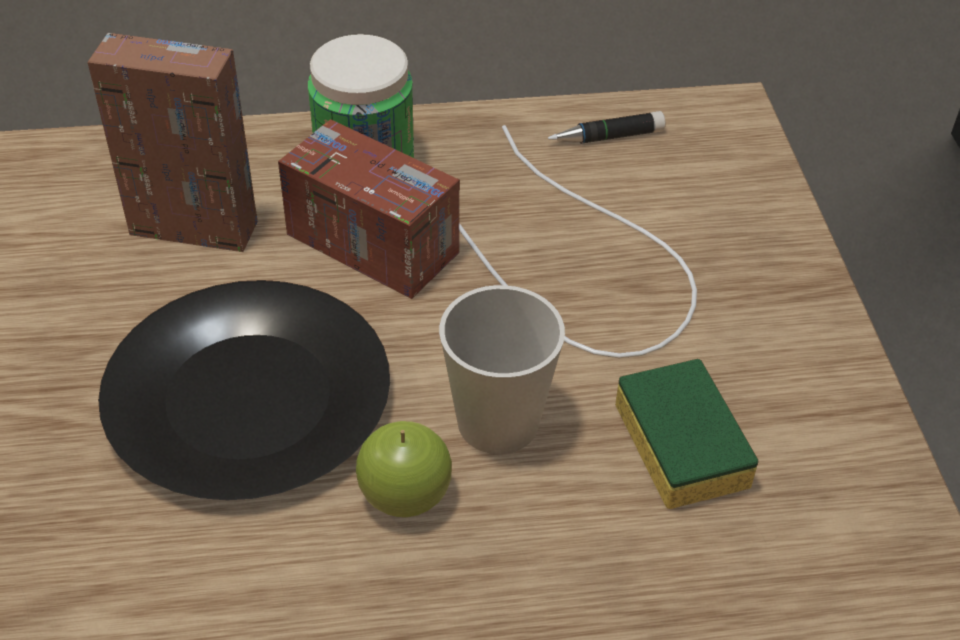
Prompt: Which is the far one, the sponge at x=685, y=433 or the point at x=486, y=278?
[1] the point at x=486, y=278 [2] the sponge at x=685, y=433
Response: 1

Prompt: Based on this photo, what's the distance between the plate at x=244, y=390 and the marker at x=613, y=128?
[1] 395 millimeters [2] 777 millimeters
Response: 1

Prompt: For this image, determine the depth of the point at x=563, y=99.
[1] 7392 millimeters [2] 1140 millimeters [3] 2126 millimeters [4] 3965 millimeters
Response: 2

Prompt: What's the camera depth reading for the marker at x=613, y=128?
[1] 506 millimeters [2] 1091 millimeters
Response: 2

